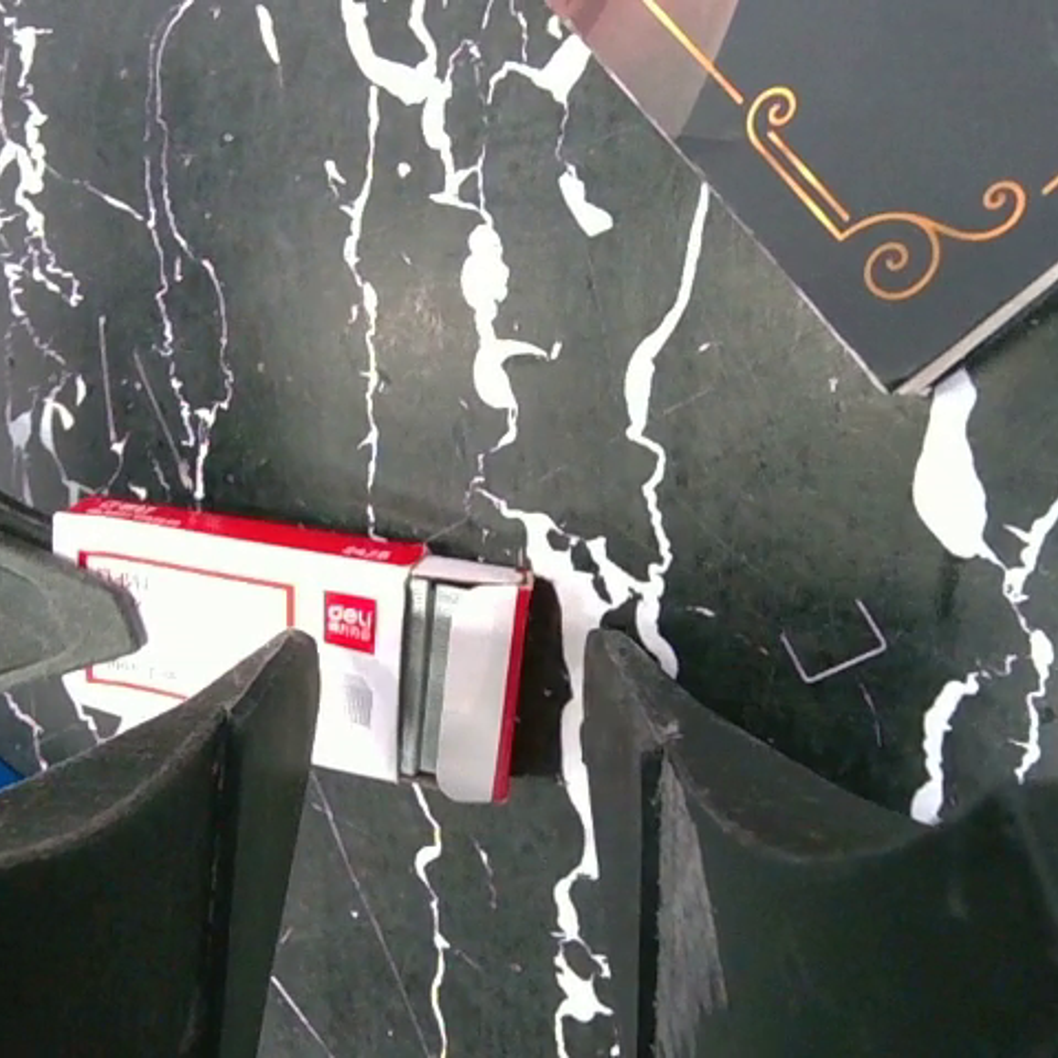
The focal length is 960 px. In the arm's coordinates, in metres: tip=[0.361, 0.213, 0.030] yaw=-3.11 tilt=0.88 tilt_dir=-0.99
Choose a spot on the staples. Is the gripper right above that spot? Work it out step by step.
Staples: at (426, 699)
Where the gripper would land: (459, 645)
Error right in the picture ≈ -0.006 m
Error up in the picture ≈ -0.011 m
Picture right, in the arm's axes = (cos(yaw), sin(yaw)) = (cos(-3.11), sin(-3.11)) = (-1.000, -0.032)
Picture up, in the arm's axes = (-sin(yaw), cos(yaw)) = (0.032, -1.000)
Move = error right · picture right + error up · picture up = -0.006 · (-1.000, -0.032) + (-0.011) · (0.032, -1.000) = (0.006, 0.011) m
New position = tip + move = (0.361, 0.213) + (0.006, 0.011) = (0.367, 0.224) m
Length of the move = √(0.006² + 0.011²) = 0.013 m
Lined up (within 0.02 m)? 0.013 < 0.02, so yes
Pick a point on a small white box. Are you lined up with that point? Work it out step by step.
Small white box: at (223, 616)
Where the gripper would land: (459, 645)
Error right in the picture ≈ -0.042 m
Error up in the picture ≈ 0.001 m
Picture right, in the arm's axes = (cos(yaw), sin(yaw)) = (cos(-3.11), sin(-3.11)) = (-1.000, -0.032)
Picture up, in the arm's axes = (-sin(yaw), cos(yaw)) = (0.032, -1.000)
Move = error right · picture right + error up · picture up = -0.042 · (-1.000, -0.032) + 0.001 · (0.032, -1.000) = (0.042, 0.000) m
New position = tip + move = (0.361, 0.213) + (0.042, 0.000) = (0.403, 0.213) m
Length of the move = √(0.042² + 0.000²) = 0.042 m
Lined up (within 0.02 m)? 0.042 ≥ 0.02, so no
